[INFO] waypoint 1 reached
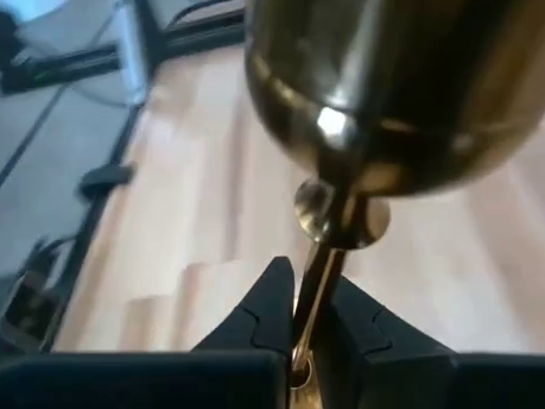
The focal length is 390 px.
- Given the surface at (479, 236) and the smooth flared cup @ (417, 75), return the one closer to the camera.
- The smooth flared cup @ (417, 75).
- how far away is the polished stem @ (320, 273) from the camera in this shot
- 2.9 inches.
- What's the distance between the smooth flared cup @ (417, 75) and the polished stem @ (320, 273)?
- 1.6 inches.
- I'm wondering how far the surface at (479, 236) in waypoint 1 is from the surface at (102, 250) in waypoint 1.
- 12.1 inches.
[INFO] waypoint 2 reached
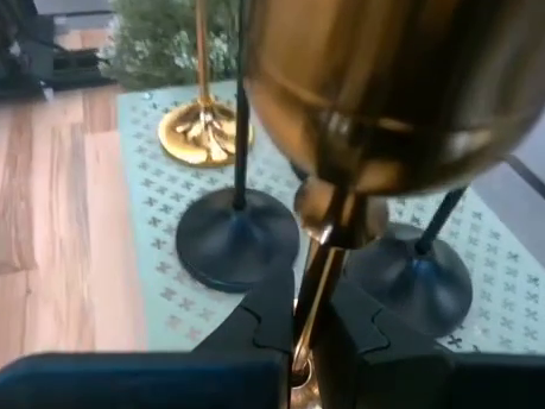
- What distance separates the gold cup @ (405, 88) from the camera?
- 1.9 inches.
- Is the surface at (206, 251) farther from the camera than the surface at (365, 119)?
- Yes.
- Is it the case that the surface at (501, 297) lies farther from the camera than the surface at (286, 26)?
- Yes.
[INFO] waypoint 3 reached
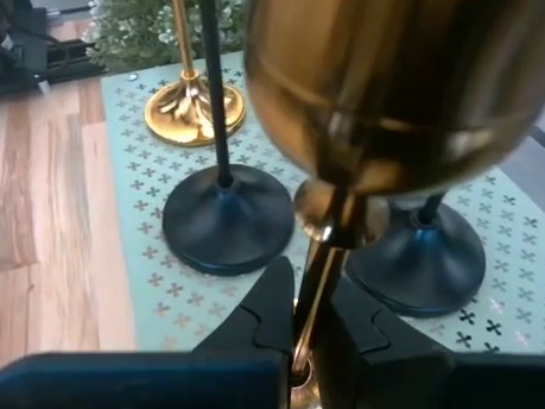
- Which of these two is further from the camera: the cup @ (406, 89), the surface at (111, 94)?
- The surface at (111, 94).
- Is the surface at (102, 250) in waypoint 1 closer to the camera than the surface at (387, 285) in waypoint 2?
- No.
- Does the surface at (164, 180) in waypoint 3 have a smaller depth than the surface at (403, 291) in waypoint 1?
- Yes.
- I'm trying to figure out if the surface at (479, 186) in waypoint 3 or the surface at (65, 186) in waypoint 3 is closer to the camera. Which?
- The surface at (479, 186) in waypoint 3.
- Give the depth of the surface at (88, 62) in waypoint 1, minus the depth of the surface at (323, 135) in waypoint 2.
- 21.6 inches.
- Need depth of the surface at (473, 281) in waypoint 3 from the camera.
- 6.8 inches.
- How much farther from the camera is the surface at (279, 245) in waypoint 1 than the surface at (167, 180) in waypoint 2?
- 2.5 inches.
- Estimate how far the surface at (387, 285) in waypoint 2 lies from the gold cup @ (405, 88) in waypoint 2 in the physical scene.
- 6.0 inches.
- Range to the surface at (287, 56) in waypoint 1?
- 2.1 inches.
